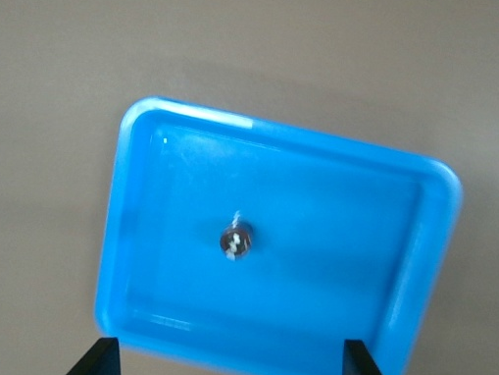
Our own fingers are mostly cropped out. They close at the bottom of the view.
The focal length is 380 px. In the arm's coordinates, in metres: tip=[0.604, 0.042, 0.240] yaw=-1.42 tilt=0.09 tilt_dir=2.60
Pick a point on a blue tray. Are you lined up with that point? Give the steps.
Blue tray: pixel (351, 218)
Going straight down, the gripper lands at: (258, 239)
Gap right in the image ≈ 0.098 m
Gap up in the image ≈ 0.022 m
Image right, in the arm's axes = (cos(yaw), sin(yaw)) = (cos(-1.42), sin(-1.42)) = (0.150, -0.989)
Image up, in the arm's axes = (-sin(yaw), cos(yaw)) = (0.989, 0.150)
Move = gap right × image right + gap up × image up = 0.098 × (0.150, -0.989) + 0.022 × (0.989, 0.150) = (0.036, -0.094) m
Target = tip + move = (0.604, 0.042) + (0.036, -0.094) = (0.640, -0.052) m
Distance to move = √(0.036² + (-0.094)²) = 0.101 m
Lined up (within 0.02 m)? 0.101 ≥ 0.02, so no
